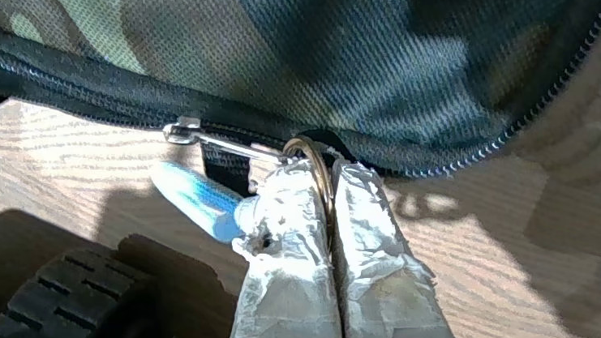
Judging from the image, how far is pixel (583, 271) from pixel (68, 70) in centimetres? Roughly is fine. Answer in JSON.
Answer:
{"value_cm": 29}
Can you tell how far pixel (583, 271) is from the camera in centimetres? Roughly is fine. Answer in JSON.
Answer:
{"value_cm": 30}
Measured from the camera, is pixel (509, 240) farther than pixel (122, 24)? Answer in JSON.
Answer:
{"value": true}
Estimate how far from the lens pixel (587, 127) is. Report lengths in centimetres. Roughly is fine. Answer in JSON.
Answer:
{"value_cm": 28}
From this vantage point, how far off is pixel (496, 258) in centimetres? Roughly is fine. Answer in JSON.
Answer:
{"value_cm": 31}
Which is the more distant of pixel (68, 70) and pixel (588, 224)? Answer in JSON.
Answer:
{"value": "pixel (588, 224)"}
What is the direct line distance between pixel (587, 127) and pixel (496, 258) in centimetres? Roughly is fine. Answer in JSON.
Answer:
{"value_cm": 9}
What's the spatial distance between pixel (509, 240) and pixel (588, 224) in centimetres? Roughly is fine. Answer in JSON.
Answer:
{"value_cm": 4}
